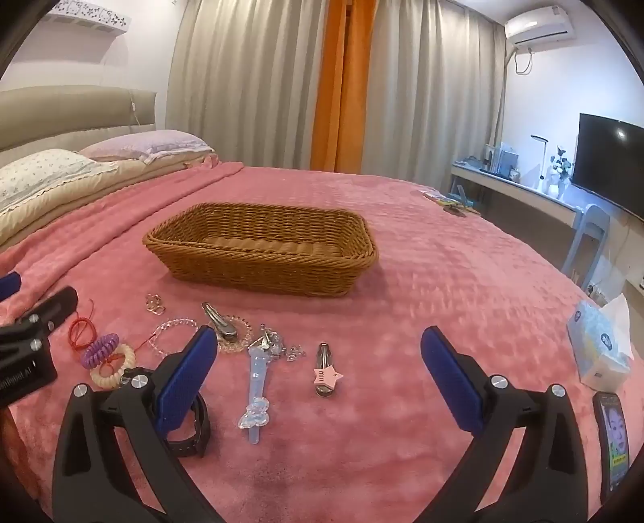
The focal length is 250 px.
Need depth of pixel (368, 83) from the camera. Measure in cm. 167.3 centimetres
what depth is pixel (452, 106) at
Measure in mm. 1683 millimetres
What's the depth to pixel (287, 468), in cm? 11.3 centimetres
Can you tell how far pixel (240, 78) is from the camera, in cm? 157.1 centimetres
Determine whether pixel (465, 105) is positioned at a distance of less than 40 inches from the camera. no
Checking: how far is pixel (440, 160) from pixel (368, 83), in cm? 92.8 centimetres
